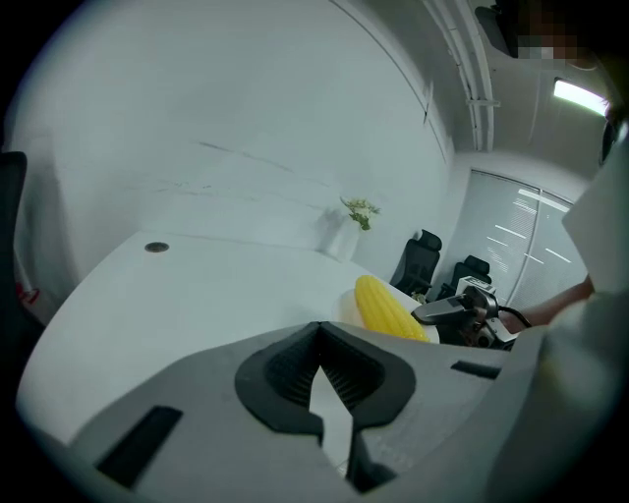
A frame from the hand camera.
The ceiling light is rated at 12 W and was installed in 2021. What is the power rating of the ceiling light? 12 W
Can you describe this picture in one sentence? A wide-angle view from a gripper shows a white table with a yellow ear of corn and a white vase of flowers on it, in a room with office chairs.
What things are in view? A white table, a yellow ear of corn, a vase with a plant, black office chairs, a second gripper, a person's arm and a ceiling light.
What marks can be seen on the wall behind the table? Dark scuff marks
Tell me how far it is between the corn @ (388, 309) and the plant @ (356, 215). ~21.9 in
